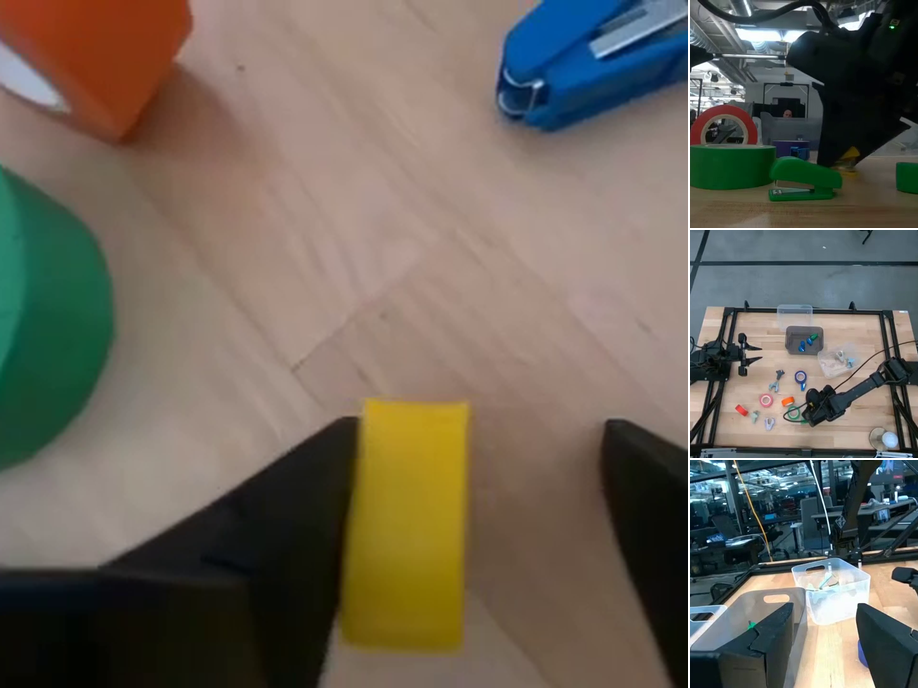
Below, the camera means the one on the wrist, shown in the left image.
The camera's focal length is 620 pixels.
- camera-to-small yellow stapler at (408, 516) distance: 8.9 centimeters
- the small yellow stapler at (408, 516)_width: 1.7 centimeters
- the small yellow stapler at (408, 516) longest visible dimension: 3.5 centimeters
